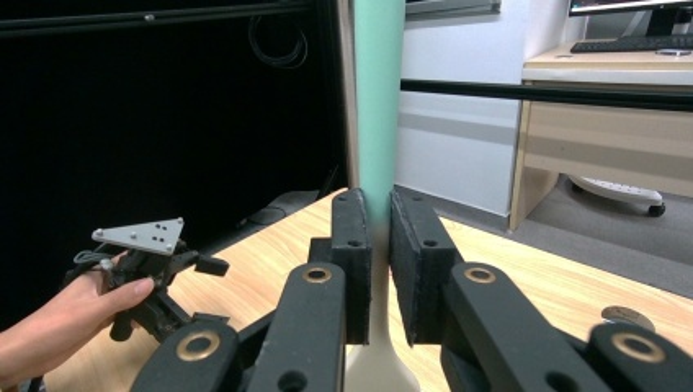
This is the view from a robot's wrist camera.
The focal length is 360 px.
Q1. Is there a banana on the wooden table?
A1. No, there isn't.

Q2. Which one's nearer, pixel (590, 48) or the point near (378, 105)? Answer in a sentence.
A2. Depth-wise, of pixel (590, 48) and the point near (378, 105), the nearer is the point near (378, 105).

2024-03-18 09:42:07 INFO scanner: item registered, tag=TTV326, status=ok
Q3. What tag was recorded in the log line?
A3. The recorded tag was TTV326.

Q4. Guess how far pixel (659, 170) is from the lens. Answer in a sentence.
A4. Along the camera's viewing axis, pixel (659, 170) is 119 cm out.

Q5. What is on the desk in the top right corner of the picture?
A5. It is a dark computer keyboard with part of a monitor behind it.

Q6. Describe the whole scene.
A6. A black two-fingered gripper holds a long upright object that is green at the top and pale at the bottom, over a light wooden table. On the left, a person's hand holds a black device with a grey triangular plate on it. Behind the table are a black backdrop, a pale wall or panel, and a desk with computer equipment.

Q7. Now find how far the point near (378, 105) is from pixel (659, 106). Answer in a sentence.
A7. The straight-line distance between pixel (659, 106) and the point near (378, 105) is 113 cm.

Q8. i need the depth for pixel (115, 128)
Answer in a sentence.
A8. The camera sees pixel (115, 128) at a depth of 127 cm.

